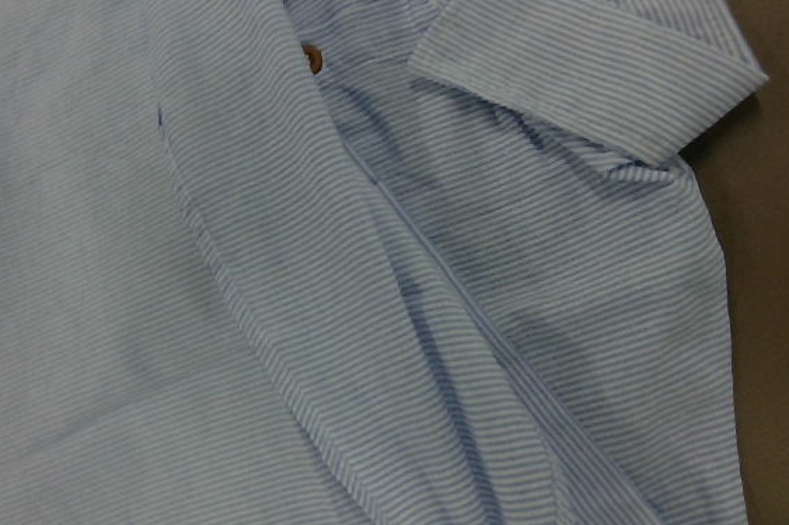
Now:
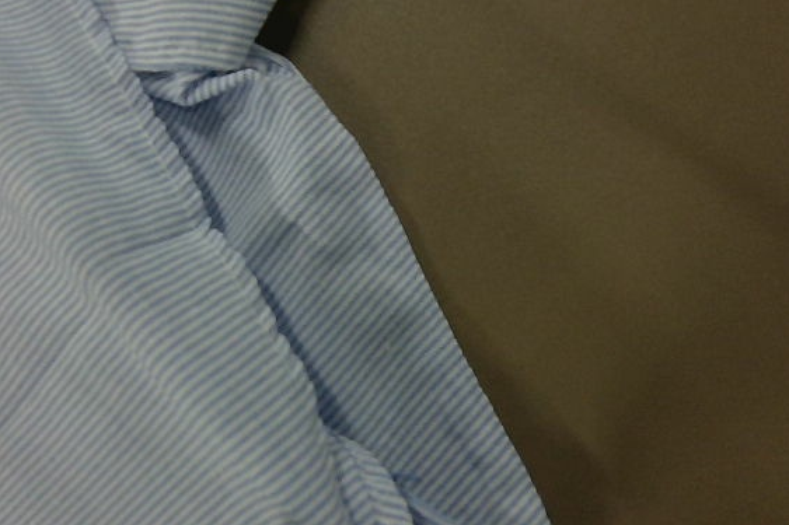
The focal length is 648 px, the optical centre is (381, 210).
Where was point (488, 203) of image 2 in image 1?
out of view
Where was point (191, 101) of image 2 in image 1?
[613, 176]
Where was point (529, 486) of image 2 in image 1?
out of view
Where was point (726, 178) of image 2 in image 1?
out of view
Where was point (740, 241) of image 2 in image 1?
out of view
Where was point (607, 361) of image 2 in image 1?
out of view
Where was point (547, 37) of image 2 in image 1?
out of view
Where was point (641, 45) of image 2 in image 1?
out of view
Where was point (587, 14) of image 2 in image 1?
out of view
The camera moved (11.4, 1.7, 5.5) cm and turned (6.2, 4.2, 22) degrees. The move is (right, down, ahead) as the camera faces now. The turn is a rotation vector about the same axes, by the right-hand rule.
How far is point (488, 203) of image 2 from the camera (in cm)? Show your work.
Match in image 1: out of view, so can't triangulate
Depth ~ 17.2 cm
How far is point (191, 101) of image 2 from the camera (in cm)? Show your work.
Match in image 1: (613, 176)
Lens distortion: small
With the camera's turn undone = (613, 176) rotated by (-6.2, -4.2, -22) degrees = (545, 171)
Parallax in x = 545 - 191 = 354 px
Pixels from centre = 545 - 381 = 164 px
Depth = (focal length * move right - pixels from centre * move ahead) / parallax = (648 * 11.4 - 164 * 5.5) / 354 = (7387.2 - 902) / 354 = 6485.2 / 354 = 18.3 cm
